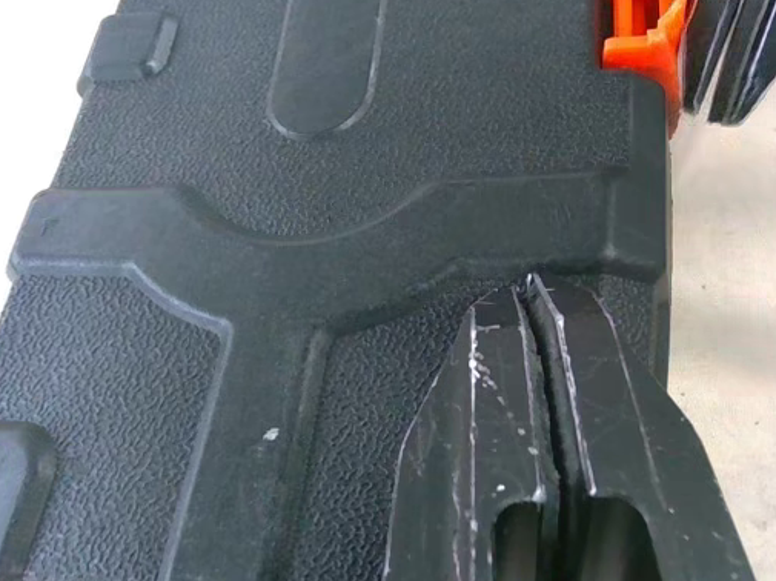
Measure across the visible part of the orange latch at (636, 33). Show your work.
Real span ≈ 1.3 cm
Endpoints: (612, 33), (681, 33)
Apparent span = 681 − 612 = 69 px
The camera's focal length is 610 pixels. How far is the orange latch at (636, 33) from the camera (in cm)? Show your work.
Distance = focal length × real span ÷ apparent span = 610 × 1.3 ÷ 69 = 11.5 cm
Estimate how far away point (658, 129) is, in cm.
10.7
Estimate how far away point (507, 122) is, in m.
0.111
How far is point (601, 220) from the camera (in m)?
0.099
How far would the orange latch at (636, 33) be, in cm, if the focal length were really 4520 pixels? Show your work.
Distance = focal length × real span ÷ apparent span = 4520 × 1.3 ÷ 69 = 85.2 cm
